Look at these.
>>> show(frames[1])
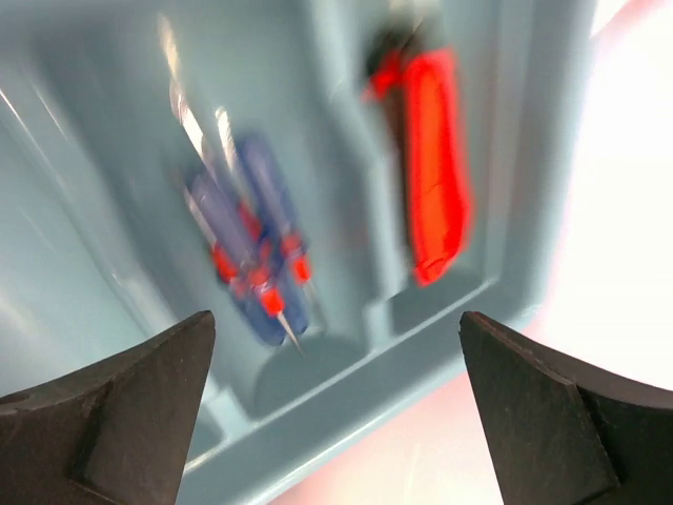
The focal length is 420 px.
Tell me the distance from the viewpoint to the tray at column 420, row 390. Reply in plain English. As far as I can tell, the tray at column 420, row 390 is 308mm from the camera.
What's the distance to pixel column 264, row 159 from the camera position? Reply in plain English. In camera coordinates, pixel column 264, row 159 has a depth of 227mm.
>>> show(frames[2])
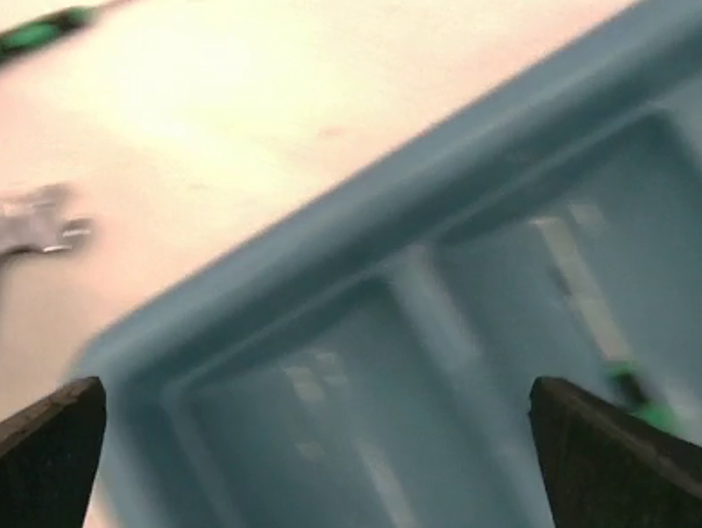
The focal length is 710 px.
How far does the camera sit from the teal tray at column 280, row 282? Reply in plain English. In camera coordinates, the teal tray at column 280, row 282 has a depth of 251mm.
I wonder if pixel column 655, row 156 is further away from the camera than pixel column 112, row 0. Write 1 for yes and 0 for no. 0
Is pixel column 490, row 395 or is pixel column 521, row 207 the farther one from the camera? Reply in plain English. Of pixel column 490, row 395 and pixel column 521, row 207, the one sitting further away is pixel column 521, row 207.
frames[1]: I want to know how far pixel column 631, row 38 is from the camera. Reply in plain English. Relative to the camera, pixel column 631, row 38 sits at a depth of 378mm.
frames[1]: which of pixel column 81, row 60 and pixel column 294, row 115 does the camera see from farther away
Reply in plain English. Of pixel column 81, row 60 and pixel column 294, row 115, the one with the larger depth is pixel column 294, row 115.
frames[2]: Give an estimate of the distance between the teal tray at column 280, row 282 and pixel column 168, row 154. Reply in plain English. The 3D distance between the teal tray at column 280, row 282 and pixel column 168, row 154 comes to 138mm.
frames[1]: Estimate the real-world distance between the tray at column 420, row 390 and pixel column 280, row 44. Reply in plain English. In the real scene, the tray at column 420, row 390 and pixel column 280, row 44 are separated by 247mm, point to point.
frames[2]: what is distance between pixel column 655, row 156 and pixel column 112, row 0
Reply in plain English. Measured point to point, pixel column 655, row 156 and pixel column 112, row 0 are 276mm apart.
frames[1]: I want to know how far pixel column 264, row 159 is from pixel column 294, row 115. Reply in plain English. As the crow flies, pixel column 264, row 159 to pixel column 294, row 115 is 31mm.
